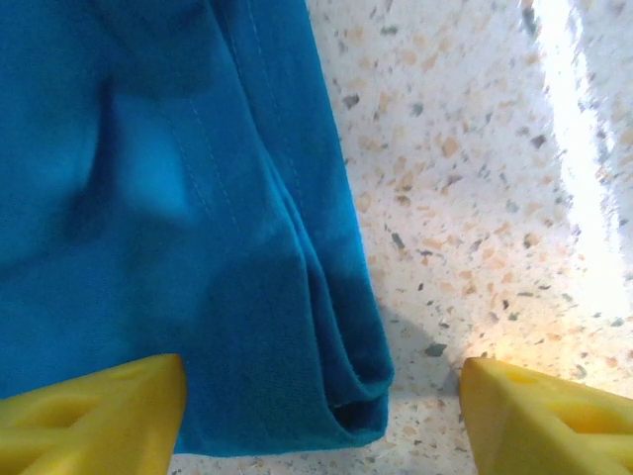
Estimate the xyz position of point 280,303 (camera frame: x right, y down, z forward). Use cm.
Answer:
(-0.8, 1.5, 8.8)

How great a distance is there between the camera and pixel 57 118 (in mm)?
86

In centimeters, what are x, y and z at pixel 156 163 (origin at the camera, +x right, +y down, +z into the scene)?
(-3.7, -1.7, 8.8)

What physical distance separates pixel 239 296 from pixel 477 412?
0.060m

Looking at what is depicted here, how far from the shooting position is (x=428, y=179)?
8.4 cm

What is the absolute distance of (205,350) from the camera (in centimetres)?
9.5

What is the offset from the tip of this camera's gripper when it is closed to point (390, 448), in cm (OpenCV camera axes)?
(1.8, 2.1, 0.7)

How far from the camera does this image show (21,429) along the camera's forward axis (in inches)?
2.38

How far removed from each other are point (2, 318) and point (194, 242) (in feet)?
0.186

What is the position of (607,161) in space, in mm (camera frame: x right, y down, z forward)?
(57, -15, 75)

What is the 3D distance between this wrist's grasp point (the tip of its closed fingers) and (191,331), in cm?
3.4

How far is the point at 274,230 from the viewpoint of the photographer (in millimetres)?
86

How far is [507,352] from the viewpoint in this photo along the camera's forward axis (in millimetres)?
88

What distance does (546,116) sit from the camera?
0.249 ft

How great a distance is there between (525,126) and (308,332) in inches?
2.47

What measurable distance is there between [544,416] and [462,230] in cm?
3.8

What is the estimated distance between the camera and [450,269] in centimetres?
8.7

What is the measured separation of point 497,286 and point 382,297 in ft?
0.084

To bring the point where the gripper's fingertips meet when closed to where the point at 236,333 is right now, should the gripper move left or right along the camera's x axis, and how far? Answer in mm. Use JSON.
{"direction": "left", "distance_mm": 20}

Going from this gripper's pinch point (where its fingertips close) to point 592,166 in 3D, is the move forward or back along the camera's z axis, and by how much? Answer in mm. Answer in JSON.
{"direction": "back", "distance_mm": 17}

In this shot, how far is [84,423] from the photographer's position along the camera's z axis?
62 millimetres

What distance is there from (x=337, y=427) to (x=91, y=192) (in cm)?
7.9
